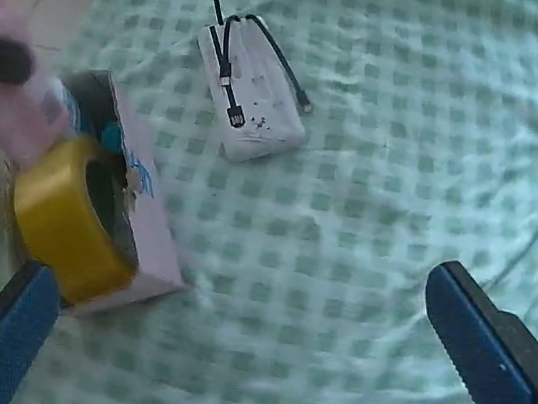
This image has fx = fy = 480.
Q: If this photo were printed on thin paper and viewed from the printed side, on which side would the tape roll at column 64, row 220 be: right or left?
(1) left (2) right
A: (1)
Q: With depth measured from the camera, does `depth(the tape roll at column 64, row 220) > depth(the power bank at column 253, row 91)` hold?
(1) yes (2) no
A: (2)
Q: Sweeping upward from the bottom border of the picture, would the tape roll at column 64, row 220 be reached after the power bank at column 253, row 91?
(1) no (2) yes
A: (1)
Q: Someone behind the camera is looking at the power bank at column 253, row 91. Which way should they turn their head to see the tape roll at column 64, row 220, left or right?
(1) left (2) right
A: (1)
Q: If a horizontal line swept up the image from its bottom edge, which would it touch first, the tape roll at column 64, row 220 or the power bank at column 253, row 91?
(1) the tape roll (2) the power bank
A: (1)
